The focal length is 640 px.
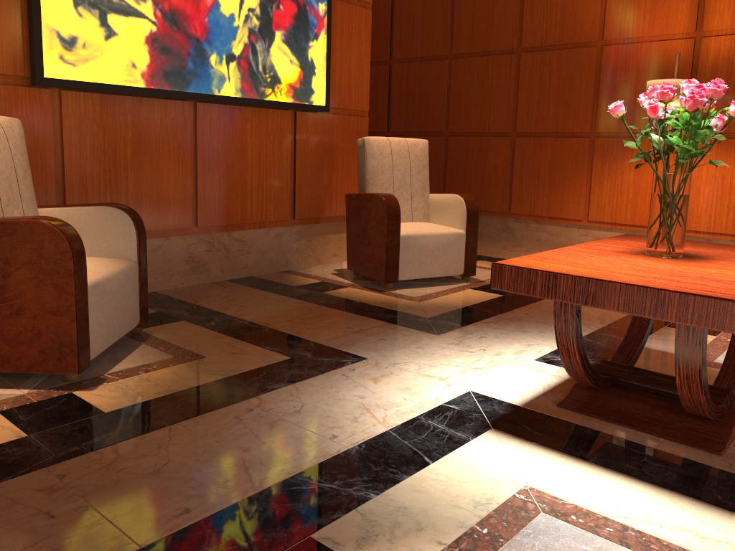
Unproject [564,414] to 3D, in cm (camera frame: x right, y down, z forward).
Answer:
(67, 56, 216)

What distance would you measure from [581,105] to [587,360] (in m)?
4.27

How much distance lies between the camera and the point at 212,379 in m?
2.39

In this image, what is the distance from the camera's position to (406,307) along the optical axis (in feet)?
11.8

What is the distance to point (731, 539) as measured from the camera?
4.83 ft

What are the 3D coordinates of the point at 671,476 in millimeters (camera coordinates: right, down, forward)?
(841, 626, 1760)

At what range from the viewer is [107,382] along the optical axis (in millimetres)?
2328

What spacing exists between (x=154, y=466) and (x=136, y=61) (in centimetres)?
243

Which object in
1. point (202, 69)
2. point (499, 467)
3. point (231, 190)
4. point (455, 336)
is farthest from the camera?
point (231, 190)

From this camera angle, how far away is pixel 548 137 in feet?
19.9

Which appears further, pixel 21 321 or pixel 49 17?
pixel 49 17

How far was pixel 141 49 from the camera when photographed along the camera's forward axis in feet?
11.3

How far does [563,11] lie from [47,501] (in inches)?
226

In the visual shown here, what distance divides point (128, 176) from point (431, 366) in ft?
6.71

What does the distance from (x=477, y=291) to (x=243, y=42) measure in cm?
213

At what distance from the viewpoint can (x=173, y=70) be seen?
11.8 ft

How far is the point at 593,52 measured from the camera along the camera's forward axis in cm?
568

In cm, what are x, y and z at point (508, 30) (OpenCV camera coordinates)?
(138, -215, 621)

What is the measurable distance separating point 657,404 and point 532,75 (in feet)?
14.9

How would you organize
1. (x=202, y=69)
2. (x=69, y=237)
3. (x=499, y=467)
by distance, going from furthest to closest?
(x=202, y=69) > (x=69, y=237) > (x=499, y=467)

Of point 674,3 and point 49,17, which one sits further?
point 674,3

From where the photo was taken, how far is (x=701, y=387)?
180cm
